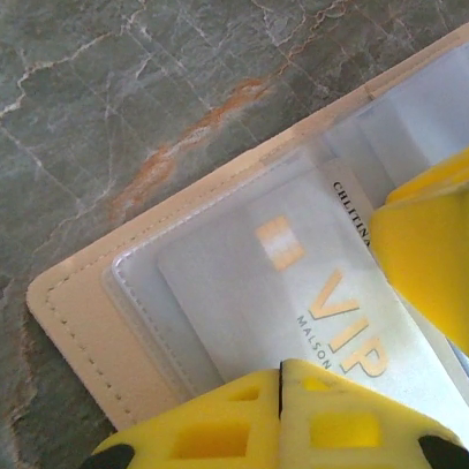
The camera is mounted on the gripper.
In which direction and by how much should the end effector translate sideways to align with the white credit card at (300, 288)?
3 mm right
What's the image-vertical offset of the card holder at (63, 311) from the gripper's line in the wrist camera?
19 mm up
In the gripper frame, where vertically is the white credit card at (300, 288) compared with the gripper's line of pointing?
11 mm up
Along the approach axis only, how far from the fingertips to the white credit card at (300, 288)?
19 mm
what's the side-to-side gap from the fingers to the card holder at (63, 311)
43 mm left
